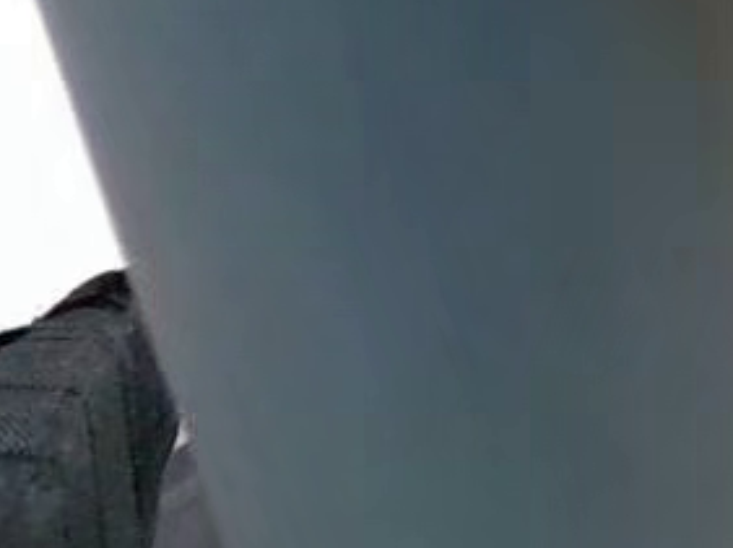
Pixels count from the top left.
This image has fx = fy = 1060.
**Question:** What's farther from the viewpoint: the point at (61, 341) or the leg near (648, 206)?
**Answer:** point at (61, 341)

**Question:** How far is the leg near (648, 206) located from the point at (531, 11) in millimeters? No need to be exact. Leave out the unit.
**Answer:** 11

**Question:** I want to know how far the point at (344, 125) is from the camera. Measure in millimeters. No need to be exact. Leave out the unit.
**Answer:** 49

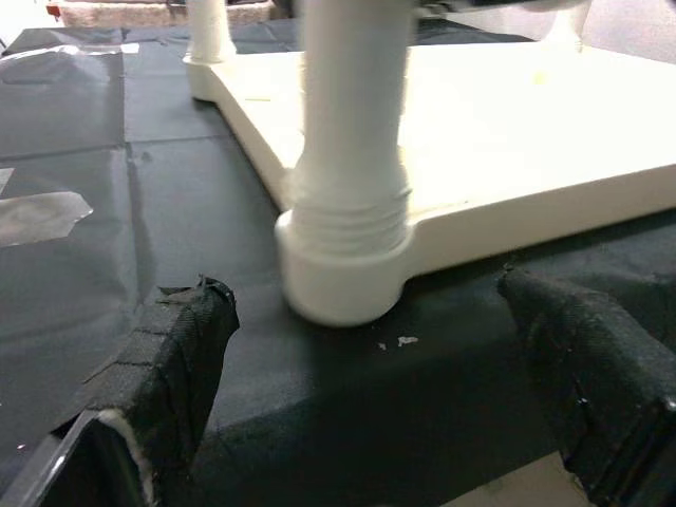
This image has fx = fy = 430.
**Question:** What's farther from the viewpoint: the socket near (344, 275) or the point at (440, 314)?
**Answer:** point at (440, 314)

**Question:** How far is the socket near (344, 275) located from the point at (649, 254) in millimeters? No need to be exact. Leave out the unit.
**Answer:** 179

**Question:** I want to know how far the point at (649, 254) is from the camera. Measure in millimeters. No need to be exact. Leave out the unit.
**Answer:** 232

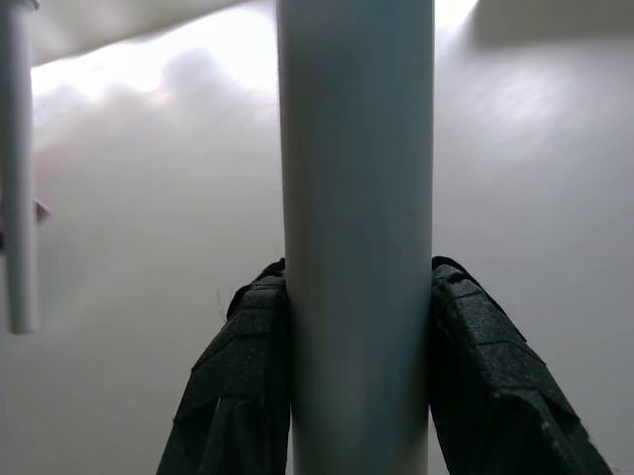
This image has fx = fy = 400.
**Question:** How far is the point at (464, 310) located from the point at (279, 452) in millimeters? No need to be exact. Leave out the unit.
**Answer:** 40

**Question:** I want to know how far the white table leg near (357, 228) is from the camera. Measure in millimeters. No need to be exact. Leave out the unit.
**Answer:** 70

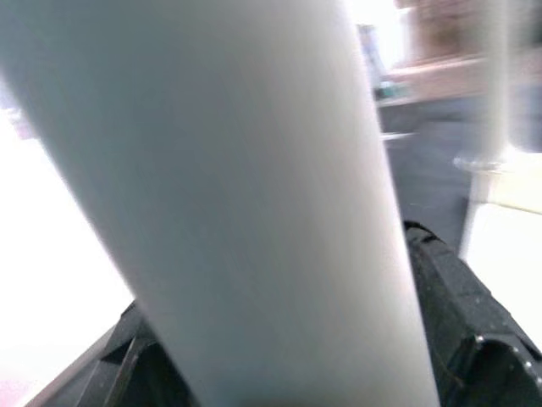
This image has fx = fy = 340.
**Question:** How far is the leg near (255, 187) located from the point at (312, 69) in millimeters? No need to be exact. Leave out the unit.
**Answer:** 16

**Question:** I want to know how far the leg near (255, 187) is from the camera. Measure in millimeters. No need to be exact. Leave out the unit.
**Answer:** 45

